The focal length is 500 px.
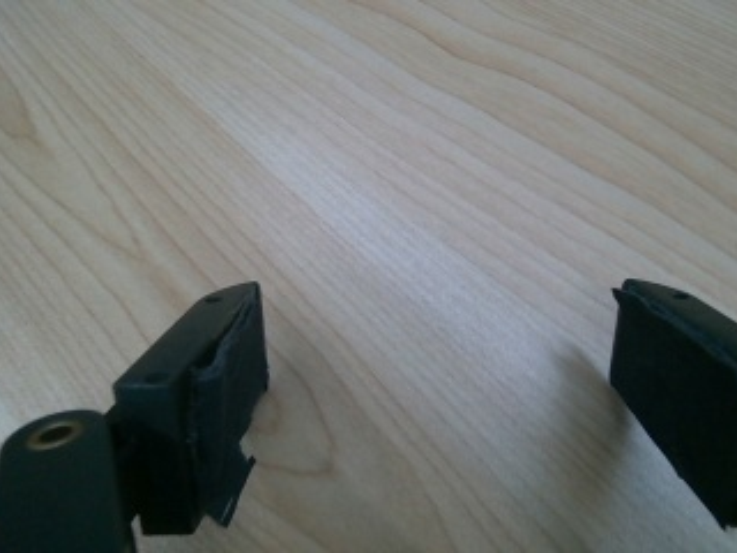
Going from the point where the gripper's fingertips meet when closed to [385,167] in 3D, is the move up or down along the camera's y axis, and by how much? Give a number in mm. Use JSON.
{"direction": "up", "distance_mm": 35}

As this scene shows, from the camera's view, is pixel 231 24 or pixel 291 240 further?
pixel 231 24

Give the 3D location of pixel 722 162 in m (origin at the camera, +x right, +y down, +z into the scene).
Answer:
(0.097, -0.031, 0.131)

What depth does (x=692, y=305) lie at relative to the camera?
7.5cm

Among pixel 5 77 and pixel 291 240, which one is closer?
pixel 291 240

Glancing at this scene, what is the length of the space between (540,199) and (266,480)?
92 millimetres

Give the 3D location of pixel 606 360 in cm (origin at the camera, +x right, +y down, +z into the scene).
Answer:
(5.2, 1.8, 10.6)

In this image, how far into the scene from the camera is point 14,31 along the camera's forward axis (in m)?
0.16

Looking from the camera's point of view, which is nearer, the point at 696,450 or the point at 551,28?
the point at 696,450

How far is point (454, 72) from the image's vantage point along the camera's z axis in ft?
0.49

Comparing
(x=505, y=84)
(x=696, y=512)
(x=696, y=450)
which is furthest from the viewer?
(x=505, y=84)

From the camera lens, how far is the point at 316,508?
0.09 meters

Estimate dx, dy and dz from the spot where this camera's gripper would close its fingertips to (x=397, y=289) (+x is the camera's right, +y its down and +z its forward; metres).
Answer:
(-0.009, -0.004, 0.003)

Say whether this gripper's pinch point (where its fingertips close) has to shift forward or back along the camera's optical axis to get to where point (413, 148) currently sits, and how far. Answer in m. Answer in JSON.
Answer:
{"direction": "forward", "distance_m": 0.024}

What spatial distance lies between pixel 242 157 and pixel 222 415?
8.4 centimetres

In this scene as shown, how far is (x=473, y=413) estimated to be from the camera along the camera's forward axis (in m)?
0.10

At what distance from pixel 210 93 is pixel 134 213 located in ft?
0.14

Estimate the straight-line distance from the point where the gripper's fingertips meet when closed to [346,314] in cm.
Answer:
2.0

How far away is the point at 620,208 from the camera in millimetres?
125

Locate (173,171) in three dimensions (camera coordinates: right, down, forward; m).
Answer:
(-0.050, -0.027, 0.133)

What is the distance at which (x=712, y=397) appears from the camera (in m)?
0.06

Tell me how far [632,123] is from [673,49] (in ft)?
0.13

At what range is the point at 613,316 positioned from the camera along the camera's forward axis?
0.11 m

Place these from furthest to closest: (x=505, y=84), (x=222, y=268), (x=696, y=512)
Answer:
(x=505, y=84) → (x=222, y=268) → (x=696, y=512)

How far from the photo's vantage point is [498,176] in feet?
0.43

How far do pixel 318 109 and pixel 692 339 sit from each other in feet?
0.36
